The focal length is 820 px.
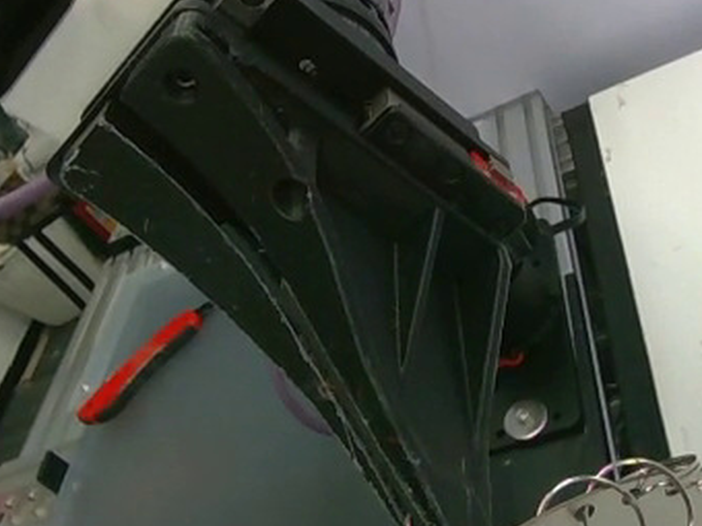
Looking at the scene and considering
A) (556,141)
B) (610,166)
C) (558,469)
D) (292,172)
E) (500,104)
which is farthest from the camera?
(500,104)

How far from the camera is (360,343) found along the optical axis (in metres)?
0.16

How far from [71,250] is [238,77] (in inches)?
104.31

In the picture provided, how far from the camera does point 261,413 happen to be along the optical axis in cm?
68.6

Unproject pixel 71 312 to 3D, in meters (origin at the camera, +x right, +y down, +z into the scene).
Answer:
(-1.001, 0.173, 3.020)

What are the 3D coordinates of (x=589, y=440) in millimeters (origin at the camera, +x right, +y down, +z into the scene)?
(143, 106, 485)

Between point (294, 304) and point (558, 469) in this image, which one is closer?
point (294, 304)

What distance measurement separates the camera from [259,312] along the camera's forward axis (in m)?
0.17

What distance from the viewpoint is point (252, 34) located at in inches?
6.90

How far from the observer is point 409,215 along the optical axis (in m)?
0.19

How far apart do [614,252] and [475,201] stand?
1.370ft

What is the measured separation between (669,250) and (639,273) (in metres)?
0.03

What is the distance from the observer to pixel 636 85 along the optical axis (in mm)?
696

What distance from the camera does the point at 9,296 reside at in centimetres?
297.8

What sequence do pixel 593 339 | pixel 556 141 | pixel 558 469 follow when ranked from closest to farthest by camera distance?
pixel 558 469 < pixel 593 339 < pixel 556 141

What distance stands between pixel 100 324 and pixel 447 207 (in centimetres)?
82.2

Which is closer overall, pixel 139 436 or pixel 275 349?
pixel 275 349

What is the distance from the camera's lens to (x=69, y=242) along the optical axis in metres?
2.67

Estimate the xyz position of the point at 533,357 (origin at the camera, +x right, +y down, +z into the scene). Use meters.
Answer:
(0.124, 0.064, 0.546)

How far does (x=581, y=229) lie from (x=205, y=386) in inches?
14.33

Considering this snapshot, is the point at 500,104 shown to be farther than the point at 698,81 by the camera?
Yes

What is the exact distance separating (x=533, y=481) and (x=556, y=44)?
0.41 metres

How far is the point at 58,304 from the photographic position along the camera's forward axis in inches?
117.84
